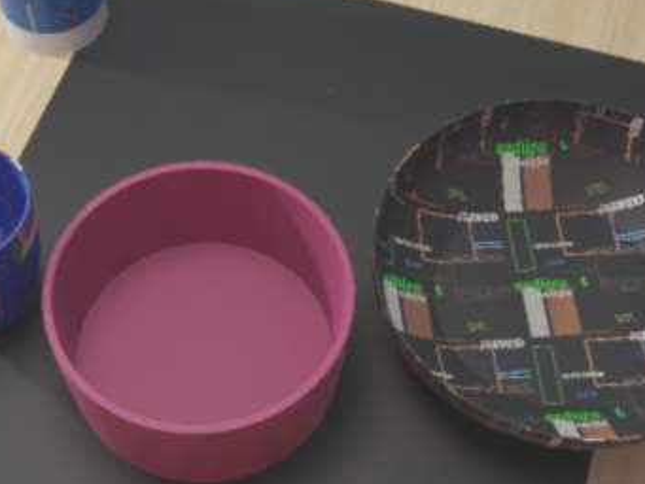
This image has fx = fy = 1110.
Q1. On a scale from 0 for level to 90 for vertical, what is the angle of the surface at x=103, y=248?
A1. 88°.

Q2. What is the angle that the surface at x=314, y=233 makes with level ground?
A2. 88°.

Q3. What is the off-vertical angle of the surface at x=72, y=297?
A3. 2°.

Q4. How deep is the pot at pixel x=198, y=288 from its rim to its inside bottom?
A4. 0.054 meters.

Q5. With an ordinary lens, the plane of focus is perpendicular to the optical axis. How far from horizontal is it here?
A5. 32°.

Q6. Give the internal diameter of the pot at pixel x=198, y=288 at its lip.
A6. 0.112 meters.

